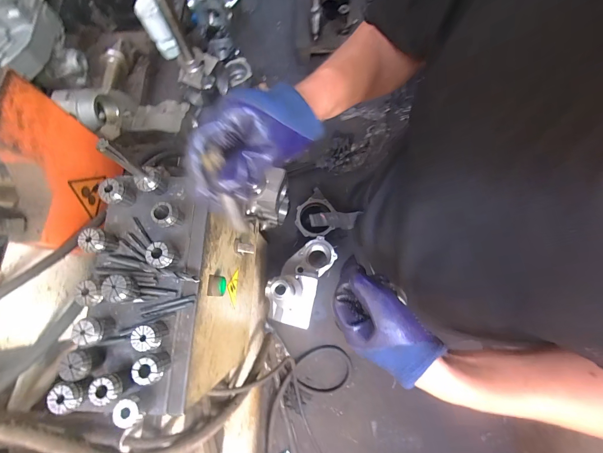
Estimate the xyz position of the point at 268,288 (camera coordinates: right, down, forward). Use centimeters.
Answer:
(-11.5, 21.2, 100.8)

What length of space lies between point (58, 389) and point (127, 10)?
5.025 feet

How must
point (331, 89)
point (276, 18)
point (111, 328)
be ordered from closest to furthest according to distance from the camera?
point (331, 89) → point (111, 328) → point (276, 18)

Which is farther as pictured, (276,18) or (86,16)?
(276,18)

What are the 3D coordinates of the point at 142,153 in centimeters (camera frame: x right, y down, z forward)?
(-50.3, -22.9, 92.1)

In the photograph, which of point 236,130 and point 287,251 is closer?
point 236,130

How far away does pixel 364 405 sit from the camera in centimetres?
123.1

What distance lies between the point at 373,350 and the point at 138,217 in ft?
1.123

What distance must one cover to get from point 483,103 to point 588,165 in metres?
0.083

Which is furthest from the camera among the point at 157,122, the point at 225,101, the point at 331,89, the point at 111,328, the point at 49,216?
the point at 157,122

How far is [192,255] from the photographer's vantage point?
1.288 feet

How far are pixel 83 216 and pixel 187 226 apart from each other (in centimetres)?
23.0

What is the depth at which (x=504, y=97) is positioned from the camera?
207mm

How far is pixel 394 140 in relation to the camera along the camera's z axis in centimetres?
142.1

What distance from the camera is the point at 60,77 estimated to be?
1014mm

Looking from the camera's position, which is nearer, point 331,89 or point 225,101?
point 225,101

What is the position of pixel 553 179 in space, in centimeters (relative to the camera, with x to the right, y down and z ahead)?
(15.7, -3.0, 18.7)

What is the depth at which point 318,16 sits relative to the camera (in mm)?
1364

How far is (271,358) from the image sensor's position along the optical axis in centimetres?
123.7

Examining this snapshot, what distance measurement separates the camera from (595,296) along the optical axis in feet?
0.649

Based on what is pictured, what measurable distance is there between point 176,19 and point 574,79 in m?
1.134

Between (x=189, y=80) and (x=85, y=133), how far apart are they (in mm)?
717

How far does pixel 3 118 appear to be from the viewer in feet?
1.161
